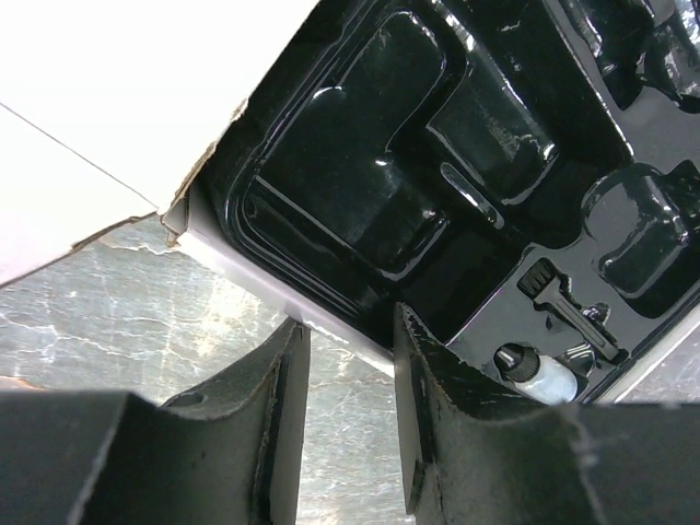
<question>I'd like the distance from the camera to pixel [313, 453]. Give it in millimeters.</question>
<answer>240 mm</answer>
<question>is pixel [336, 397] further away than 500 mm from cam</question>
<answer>no</answer>
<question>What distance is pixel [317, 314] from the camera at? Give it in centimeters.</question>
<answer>14.4 cm</answer>
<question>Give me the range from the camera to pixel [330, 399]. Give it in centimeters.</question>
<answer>22.7 cm</answer>
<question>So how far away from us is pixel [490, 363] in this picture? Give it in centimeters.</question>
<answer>17.9 cm</answer>
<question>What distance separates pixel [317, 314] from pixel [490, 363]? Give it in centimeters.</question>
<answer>8.2 cm</answer>
